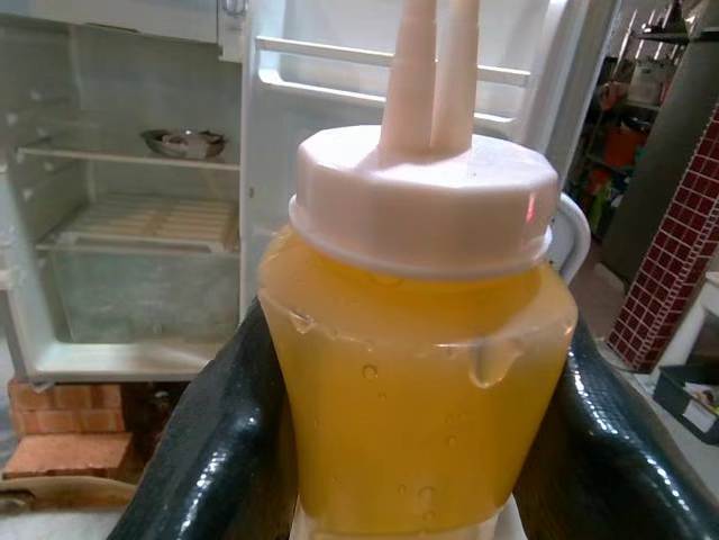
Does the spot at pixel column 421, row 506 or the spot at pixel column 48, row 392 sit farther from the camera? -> spot at pixel column 48, row 392
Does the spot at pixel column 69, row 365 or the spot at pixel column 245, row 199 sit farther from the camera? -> spot at pixel column 69, row 365
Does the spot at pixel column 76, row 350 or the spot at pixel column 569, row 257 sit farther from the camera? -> spot at pixel column 76, row 350
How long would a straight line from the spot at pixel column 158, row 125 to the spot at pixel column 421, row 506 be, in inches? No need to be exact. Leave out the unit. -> 43
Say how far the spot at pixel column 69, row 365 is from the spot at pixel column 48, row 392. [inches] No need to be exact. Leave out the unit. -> 3
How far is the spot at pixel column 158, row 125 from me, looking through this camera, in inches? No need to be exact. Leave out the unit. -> 39
